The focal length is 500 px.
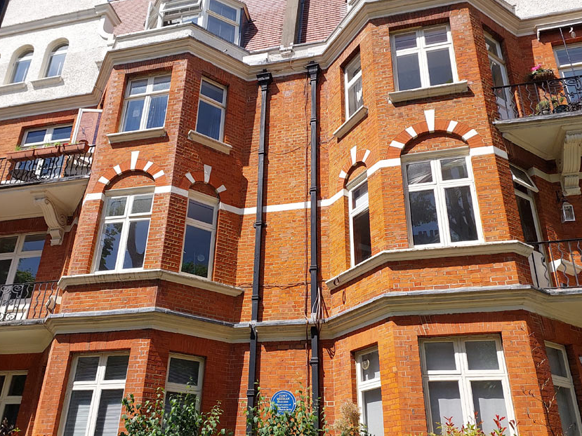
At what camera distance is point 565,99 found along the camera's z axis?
40.3 ft

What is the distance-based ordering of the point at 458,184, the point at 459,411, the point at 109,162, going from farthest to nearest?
the point at 109,162 → the point at 458,184 → the point at 459,411

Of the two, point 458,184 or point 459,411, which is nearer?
point 459,411

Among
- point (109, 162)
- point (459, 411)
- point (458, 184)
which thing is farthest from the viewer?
point (109, 162)

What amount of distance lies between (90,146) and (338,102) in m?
7.00

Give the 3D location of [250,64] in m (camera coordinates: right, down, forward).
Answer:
(-1.19, -4.50, 15.02)

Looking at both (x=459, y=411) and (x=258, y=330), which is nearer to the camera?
(x=459, y=411)

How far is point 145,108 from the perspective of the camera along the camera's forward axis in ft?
44.7

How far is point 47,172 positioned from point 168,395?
7.65 metres

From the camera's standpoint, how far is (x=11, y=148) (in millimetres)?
15974

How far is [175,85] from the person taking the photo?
13.6 metres

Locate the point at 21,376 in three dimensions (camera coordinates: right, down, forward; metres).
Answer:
(-7.14, 4.21, 12.84)

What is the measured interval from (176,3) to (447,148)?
1003 centimetres

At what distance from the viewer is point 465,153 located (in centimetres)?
1102

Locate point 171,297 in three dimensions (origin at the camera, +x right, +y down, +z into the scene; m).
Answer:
(-2.59, 1.73, 10.76)

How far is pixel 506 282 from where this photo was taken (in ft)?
30.9

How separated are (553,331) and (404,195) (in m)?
3.82

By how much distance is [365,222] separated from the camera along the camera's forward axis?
457 inches

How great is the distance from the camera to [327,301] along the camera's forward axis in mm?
11502

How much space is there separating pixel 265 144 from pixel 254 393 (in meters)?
6.61

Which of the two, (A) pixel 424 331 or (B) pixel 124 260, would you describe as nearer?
(A) pixel 424 331

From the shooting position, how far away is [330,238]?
40.1 ft

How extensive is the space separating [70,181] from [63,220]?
1.50 m
